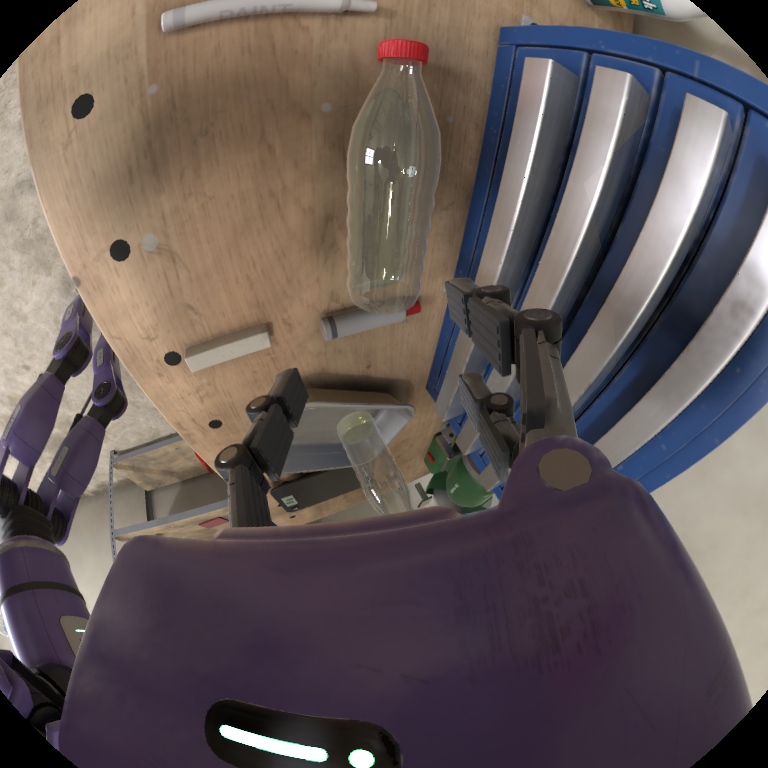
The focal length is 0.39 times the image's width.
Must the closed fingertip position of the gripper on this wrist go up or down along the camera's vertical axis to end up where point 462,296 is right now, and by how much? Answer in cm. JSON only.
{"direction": "up", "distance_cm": 3.3}

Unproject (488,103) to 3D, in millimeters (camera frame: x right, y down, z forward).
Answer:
(94, -251, 168)

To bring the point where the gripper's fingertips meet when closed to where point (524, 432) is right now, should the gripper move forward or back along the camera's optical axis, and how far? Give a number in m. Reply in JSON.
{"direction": "back", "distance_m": 0.097}

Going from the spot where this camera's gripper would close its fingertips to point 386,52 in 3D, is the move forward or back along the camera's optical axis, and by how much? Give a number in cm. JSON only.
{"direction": "back", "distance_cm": 5.1}

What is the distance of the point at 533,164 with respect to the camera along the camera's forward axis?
0.14 m

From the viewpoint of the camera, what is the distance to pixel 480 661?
16 millimetres

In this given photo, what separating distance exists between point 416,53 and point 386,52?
18 mm

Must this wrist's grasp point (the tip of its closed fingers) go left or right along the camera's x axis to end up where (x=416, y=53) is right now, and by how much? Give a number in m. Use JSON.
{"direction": "right", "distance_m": 0.023}

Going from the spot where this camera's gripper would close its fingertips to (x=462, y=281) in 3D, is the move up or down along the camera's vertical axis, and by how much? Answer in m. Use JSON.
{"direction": "up", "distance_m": 0.044}

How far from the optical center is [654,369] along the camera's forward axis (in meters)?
0.14

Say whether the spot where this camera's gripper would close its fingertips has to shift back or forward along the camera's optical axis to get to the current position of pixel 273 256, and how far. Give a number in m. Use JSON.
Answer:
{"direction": "forward", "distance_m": 0.070}

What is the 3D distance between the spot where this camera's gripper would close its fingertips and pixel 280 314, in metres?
0.16

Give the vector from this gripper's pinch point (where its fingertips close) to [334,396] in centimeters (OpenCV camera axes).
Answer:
(-5.8, 1.8, 21.5)

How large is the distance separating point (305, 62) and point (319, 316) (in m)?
0.23

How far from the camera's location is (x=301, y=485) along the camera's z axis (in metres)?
0.53

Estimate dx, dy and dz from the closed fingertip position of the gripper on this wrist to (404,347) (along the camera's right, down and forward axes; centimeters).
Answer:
(3.0, -4.5, 23.8)

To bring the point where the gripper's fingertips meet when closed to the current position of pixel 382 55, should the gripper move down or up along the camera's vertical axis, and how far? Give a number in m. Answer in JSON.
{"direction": "up", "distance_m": 0.197}

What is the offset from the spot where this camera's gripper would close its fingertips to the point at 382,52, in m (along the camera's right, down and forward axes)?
(0.002, -0.199, -0.049)

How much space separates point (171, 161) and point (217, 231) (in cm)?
6.8

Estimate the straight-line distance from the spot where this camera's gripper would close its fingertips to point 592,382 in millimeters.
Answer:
145
